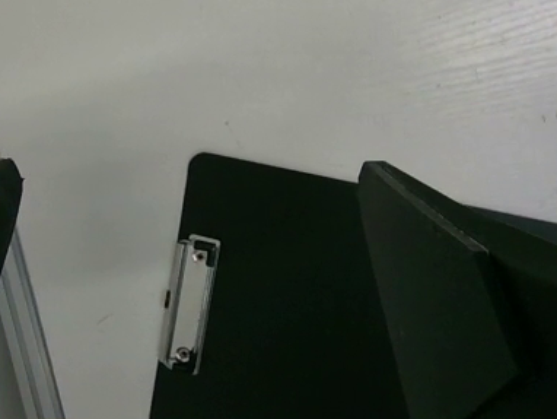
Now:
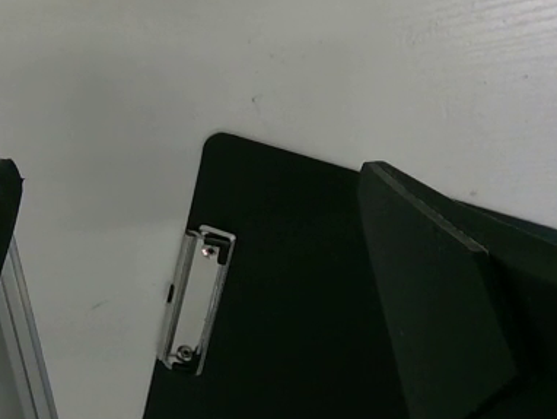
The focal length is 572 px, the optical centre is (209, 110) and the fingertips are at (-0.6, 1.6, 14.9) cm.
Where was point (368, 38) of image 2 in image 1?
[315, 65]
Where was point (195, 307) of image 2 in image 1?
[189, 310]
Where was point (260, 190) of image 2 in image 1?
[239, 199]
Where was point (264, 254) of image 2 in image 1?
[247, 257]
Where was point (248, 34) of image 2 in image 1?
[219, 70]
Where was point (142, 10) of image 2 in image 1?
[131, 59]
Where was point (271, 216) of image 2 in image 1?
[250, 221]
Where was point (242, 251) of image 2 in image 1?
[227, 255]
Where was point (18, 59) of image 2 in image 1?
[28, 107]
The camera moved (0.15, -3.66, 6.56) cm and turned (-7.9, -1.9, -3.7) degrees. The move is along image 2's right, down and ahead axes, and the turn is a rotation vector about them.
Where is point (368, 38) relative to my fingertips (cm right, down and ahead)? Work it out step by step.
Same point in image 1: (315, 65)
Lens distortion: small
With the camera's turn undone = (315, 65) rotated by (7.9, 1.9, 3.7) degrees = (342, -8)
Shift in y = -8 - 38 = -46 px
Pixels from centre = -8 - 110 = -118 px
Depth = (focal length × move down - pixels from centre × move ahead) / shift = (572 × (-3.66) - (-118) × 6.56) / (-46) = (-2093.52 - (-774.08)) / (-46) = -1319.44 / (-46) = 28.7 cm
Right of the camera = (x - centre x) × depth / focal length = (368 - 209) × 28.7 / 572 = 8.0 cm
Down from the camera = (y - centre y) × depth / focal length = (38 - 110) × 28.7 / 572 = -3.6 cm
Offset = (right, down, depth) - fingertips = (8.0, -3.6, 28.7) - (-0.6, 1.6, 14.9) = (8.6, -5.2, 13.8) cm
Would the fingertips close on that exact spot? no
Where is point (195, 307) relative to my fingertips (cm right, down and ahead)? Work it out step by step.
Same point in image 1: (189, 310)
Lens distortion: small
With the camera's turn undone = (189, 310) rotated by (7.9, 1.9, 3.7) degrees = (198, 224)
Shift in y = 224 - 307 = -83 px
Pixels from centre = 224 - 110 = 114 px
Depth = (focal length × move down - pixels from centre × move ahead) / shift = (572 × (-3.66) - 114 × 6.56) / (-83) = (-2093.52 - 747.84) / (-83) = -2841.36 / (-83) = 34.2 cm
Right of the camera = (x - centre x) × depth / focal length = (195 - 209) × 34.2 / 572 = -0.8 cm
Down from the camera = (y - centre y) × depth / focal length = (307 - 110) × 34.2 / 572 = 11.8 cm
Offset = (right, down, depth) - fingertips = (-0.8, 11.8, 34.2) - (-0.6, 1.6, 14.9) = (-0.2, 10.2, 19.3) cm
Would the fingertips close on that exact spot? no
